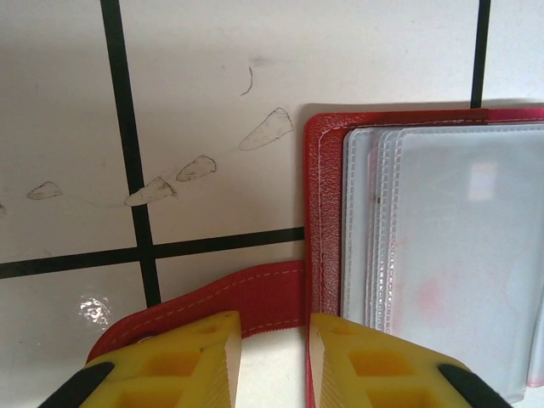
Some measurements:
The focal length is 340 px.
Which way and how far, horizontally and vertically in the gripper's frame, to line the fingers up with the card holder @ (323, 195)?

Right by 13 mm, up by 34 mm.

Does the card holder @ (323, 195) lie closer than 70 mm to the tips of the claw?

Yes.

